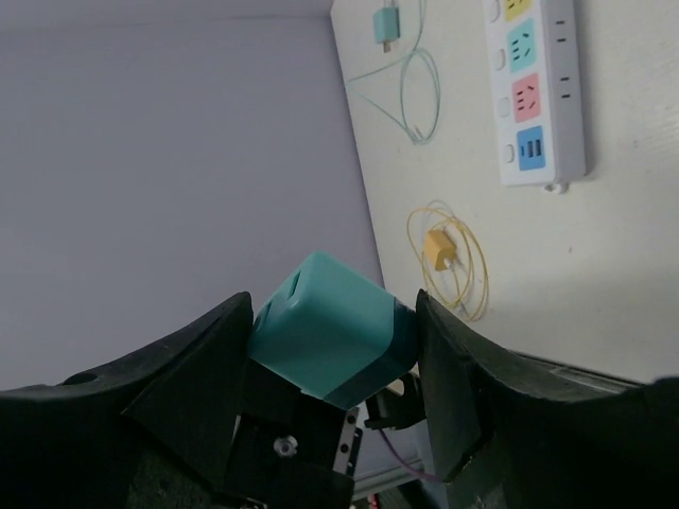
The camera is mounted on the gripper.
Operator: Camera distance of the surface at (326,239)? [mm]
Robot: about 905 mm
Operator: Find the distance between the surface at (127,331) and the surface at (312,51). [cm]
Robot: about 71.0 cm
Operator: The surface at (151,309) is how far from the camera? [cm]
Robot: about 80.7 cm
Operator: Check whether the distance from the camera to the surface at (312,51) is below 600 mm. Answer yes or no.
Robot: no
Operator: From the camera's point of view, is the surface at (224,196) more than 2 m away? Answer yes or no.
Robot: no
